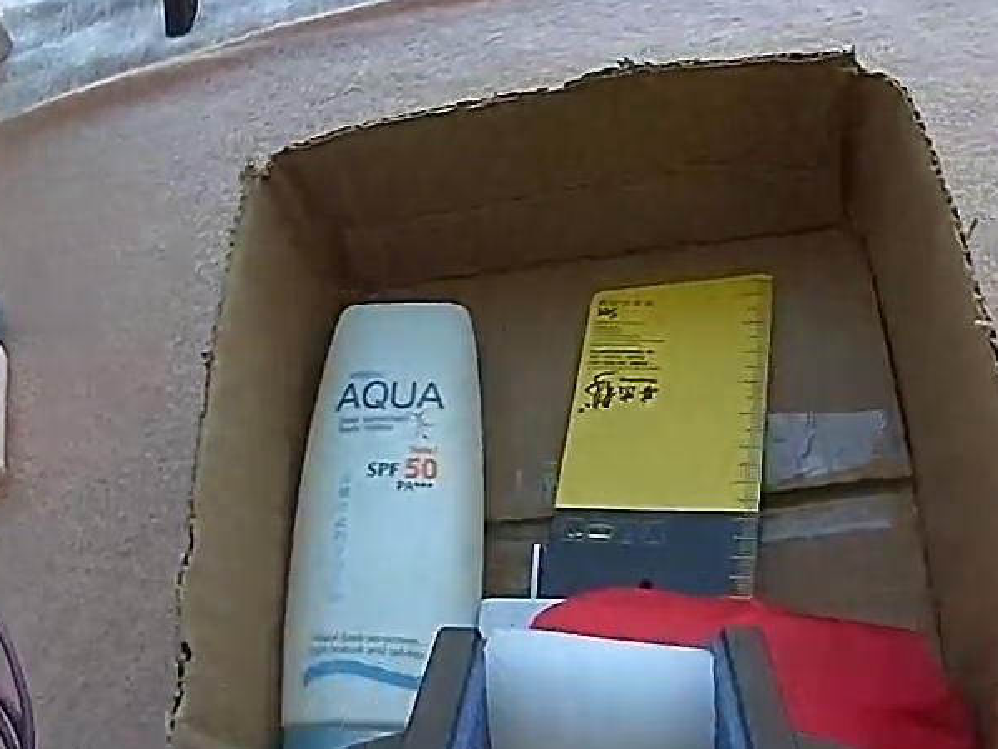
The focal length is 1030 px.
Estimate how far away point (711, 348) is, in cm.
25.7
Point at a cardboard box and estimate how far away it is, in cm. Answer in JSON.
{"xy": [789, 167], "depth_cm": 26.0}
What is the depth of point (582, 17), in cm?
34.0
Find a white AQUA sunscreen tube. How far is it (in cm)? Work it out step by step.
Position in the image: (383, 573)
Endpoints: (292, 557), (482, 568)
Span in the image = sqrt((482 - 292)^2 + (568 - 557)^2) = 190 px
True span: about 4.4 cm
Depth = focal length * true span / span in the image = 1030 * 4.4 / 190 = 23.9 cm
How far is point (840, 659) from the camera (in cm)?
18.7
